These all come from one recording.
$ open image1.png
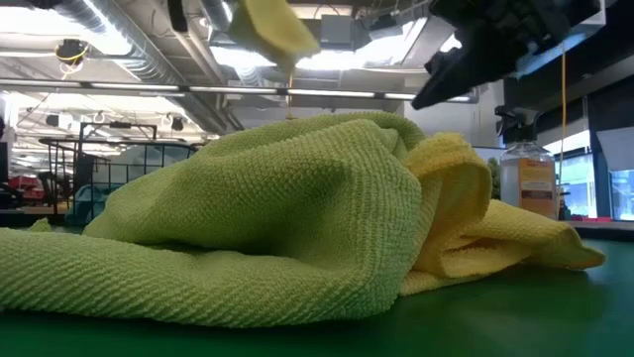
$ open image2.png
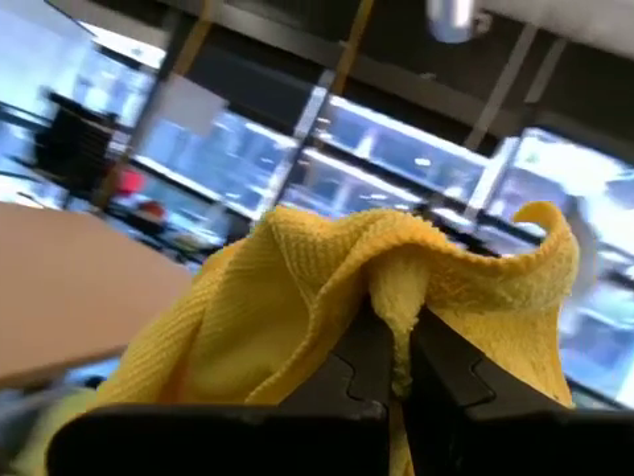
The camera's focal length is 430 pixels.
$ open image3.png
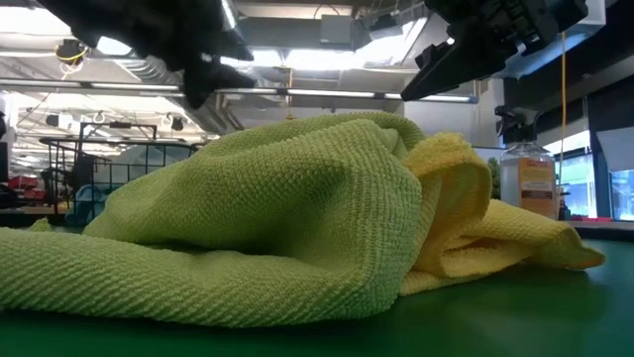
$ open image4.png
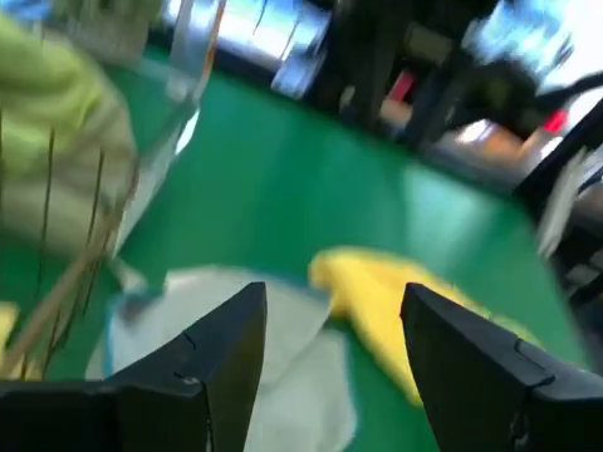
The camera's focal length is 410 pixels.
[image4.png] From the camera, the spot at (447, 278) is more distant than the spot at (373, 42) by 0.19 meters.
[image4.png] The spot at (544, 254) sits 0.58 meters from the camera.
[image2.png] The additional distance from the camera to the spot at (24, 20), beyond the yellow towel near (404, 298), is 3.11 meters.
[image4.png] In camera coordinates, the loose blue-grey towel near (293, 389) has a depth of 0.28 meters.
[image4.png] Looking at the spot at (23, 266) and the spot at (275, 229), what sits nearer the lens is the spot at (23, 266).
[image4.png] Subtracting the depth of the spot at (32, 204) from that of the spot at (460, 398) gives -0.19 meters.
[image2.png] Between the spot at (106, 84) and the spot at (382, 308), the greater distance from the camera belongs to the spot at (106, 84).
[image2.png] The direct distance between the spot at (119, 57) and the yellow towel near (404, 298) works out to 4.09 meters.
